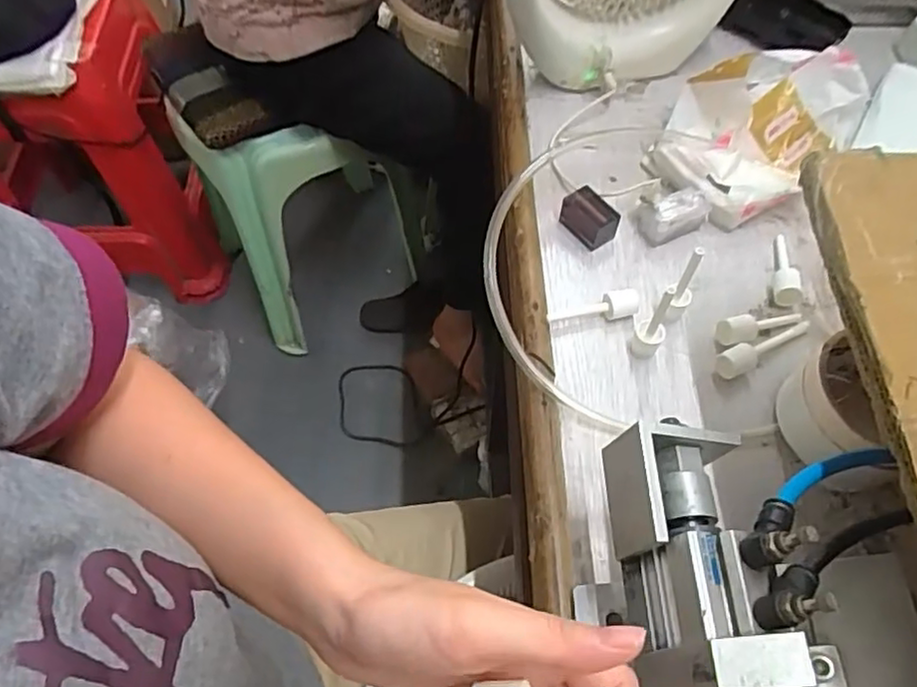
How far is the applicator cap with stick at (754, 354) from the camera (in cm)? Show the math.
Edge pixels: (713, 367), (807, 331)
Real span ~ 6.7 cm
Apparent span = sqrt((807 - 713)**2 + (367 - 331)**2) = 101 px
Focal length ~ 650 px
Distance from the camera = focal length * real span / apparent span = 650 * 6.7 / 101 = 43.1 cm
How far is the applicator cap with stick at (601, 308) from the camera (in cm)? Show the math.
Edge pixels: (548, 320), (640, 301)
Real span ~ 6.4 cm
Apparent span = sqrt((640 - 548)**2 + (320 - 301)**2) = 94 px
Distance from the camera = focal length * real span / apparent span = 650 * 6.4 / 94 = 44.3 cm
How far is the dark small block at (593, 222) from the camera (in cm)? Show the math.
Edge pixels: (565, 196), (612, 240)
Real span ~ 4.8 cm
Apparent span = sqrt((612 - 565)**2 + (240 - 196)**2) = 64 px
Distance from the camera = focal length * real span / apparent span = 650 * 4.8 / 64 = 48.8 cm
